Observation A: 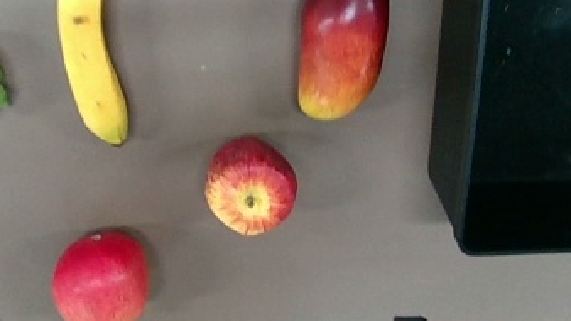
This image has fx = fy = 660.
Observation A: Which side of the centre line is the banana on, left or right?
Left
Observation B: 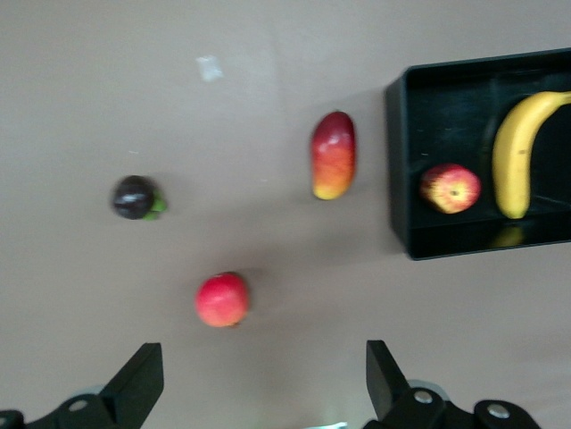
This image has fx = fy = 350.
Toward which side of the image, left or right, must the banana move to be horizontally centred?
Left
